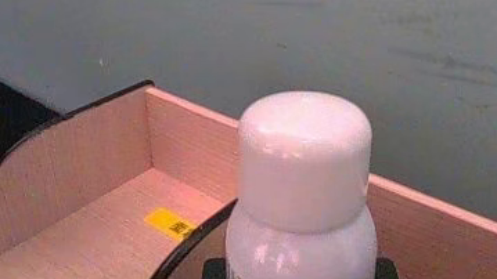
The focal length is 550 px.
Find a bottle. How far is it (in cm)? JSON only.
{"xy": [299, 242], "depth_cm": 12.8}
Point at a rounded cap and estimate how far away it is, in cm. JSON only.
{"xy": [306, 141], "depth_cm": 12.0}
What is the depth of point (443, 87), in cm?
28.9
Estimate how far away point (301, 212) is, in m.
0.124
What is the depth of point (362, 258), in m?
0.134
